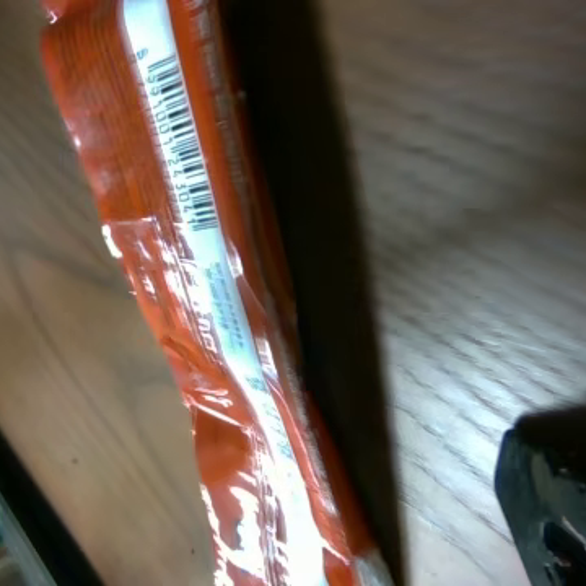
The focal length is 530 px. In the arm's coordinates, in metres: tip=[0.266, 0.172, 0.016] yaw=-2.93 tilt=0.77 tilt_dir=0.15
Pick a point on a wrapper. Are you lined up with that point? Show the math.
Wrapper: at (134, 51)
Going straight down, the gripper lands at: (302, 436)
Error right in the image ≈ -0.038 m
Error up in the image ≈ 0.073 m
Image right, in the arm's axes = (cos(yaw), sin(yaw)) = (cos(-2.93), sin(-2.93)) = (-0.978, -0.210)
Image up, in the arm's axes = (-sin(yaw), cos(yaw)) = (0.210, -0.978)
Move = error right · image right + error up · image up = -0.038 · (-0.978, -0.210) + 0.073 · (0.210, -0.978) = (0.052, -0.063) m
New position = tip + move = (0.266, 0.172) + (0.052, -0.063) = (0.318, 0.109) m
Distance to move = √(0.052² + (-0.063)²) = 0.082 m
Lined up (within 0.02 m)? 0.082 ≥ 0.02, so no
